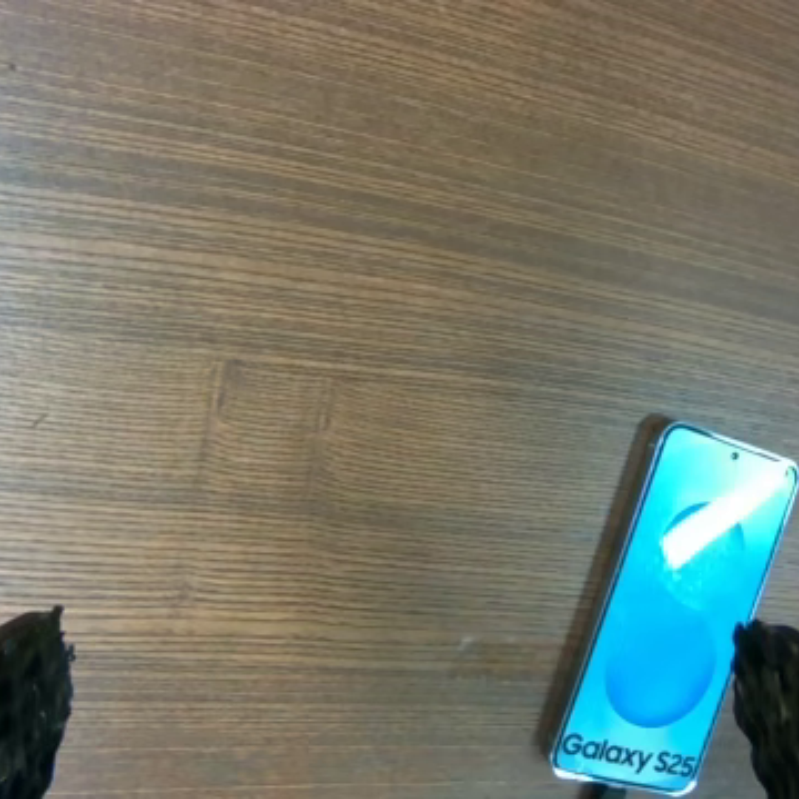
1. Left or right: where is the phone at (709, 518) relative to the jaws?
right
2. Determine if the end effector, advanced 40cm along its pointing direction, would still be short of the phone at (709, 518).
no
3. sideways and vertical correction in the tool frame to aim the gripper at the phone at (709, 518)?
11.8cm right / 9.6cm down
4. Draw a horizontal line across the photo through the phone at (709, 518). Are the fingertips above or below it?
below
